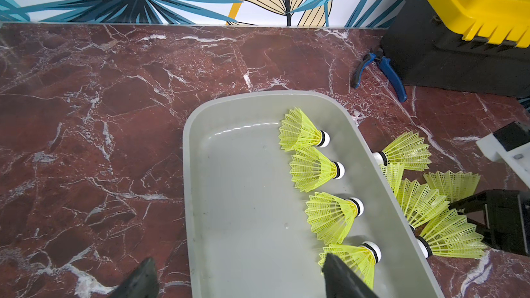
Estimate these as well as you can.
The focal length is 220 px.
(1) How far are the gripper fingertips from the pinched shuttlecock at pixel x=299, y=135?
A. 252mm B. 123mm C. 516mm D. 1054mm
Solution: A
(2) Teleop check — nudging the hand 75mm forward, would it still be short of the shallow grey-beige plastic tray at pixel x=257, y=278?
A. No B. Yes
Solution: B
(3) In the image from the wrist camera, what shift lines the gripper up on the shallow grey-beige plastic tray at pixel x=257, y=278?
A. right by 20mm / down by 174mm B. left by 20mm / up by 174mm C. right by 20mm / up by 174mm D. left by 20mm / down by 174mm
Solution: A
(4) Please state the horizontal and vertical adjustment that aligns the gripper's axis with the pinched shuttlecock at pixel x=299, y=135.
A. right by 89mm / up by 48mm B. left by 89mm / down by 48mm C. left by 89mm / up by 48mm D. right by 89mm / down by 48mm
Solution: D
